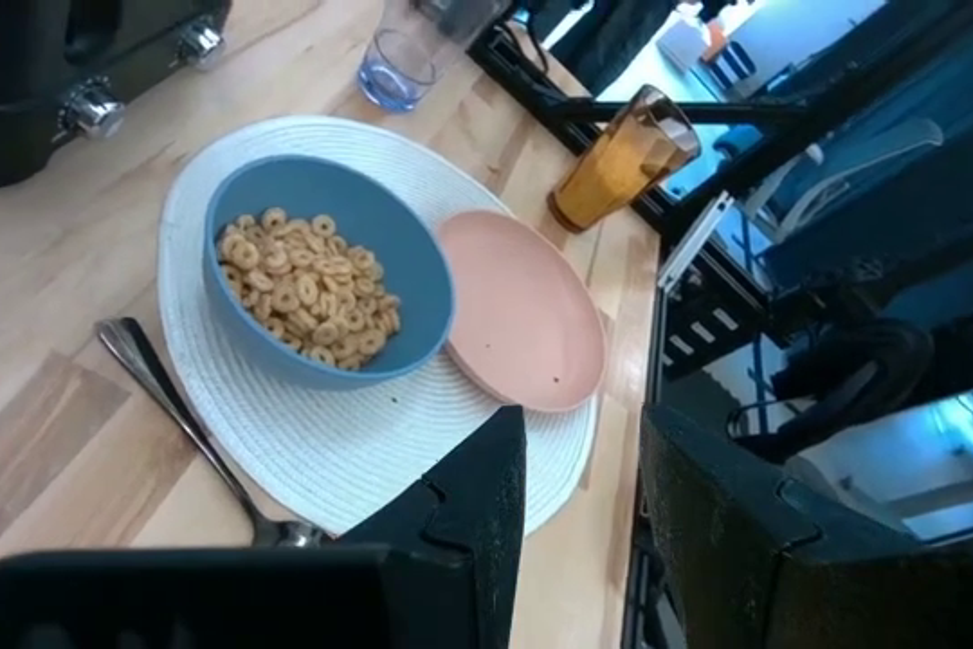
To center on the cereal at [301, 280], the arm must translate left.
The axial distance from the jaws to the metal spoon at [121, 334] is 20 centimetres.
The side-to-side move that centers the gripper on the metal spoon at [121, 334] is 23 centimetres to the left.
The depth of the cereal at [301, 280] is 35 centimetres.
